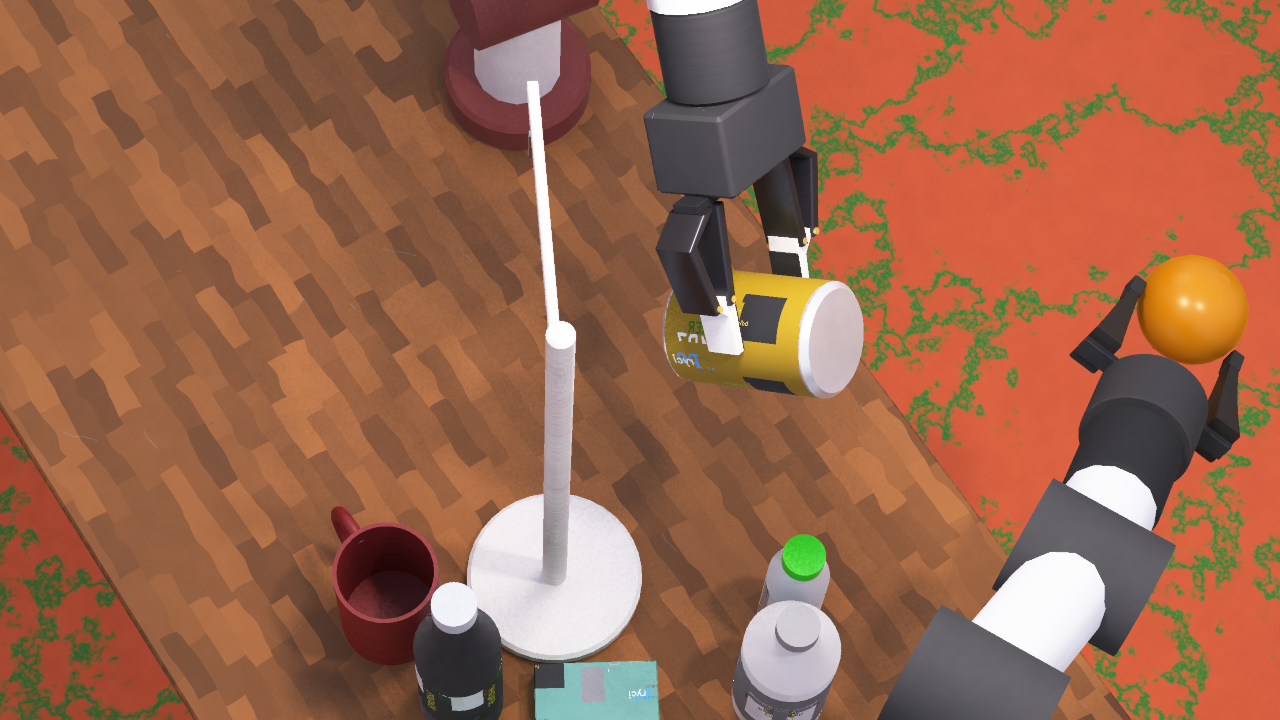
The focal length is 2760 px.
[INFO] Euclidean distance the mug @ (382, 586) to the can @ (777, 337): 0.46 meters
[INFO] the bottle @ (786, 663) distance from viewpoint: 1.88 meters
[INFO] the surface at (238, 337) distance from viewpoint: 2.11 meters
[INFO] further back: the can @ (777, 337) or the mug @ (382, 586): the mug
